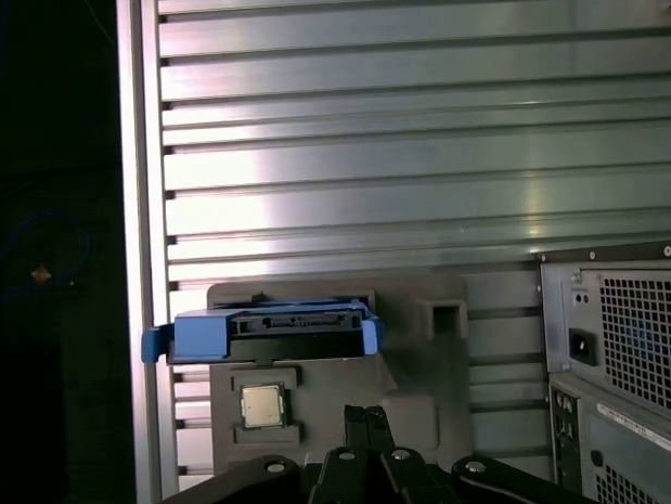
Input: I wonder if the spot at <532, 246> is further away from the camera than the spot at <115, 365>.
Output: No.
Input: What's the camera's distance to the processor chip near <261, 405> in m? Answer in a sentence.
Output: The depth is 0.345 m.
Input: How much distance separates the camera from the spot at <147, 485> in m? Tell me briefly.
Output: 0.362 m, roughly.
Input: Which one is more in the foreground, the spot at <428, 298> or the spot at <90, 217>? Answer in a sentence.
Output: That's the spot at <428, 298>.
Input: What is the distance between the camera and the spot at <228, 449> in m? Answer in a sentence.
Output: It's about 0.354 m away.
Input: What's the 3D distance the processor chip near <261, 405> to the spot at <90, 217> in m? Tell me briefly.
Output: Approximately 1.058 m.
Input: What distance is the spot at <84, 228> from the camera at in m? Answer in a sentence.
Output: The camera is 1.176 m from the spot at <84, 228>.
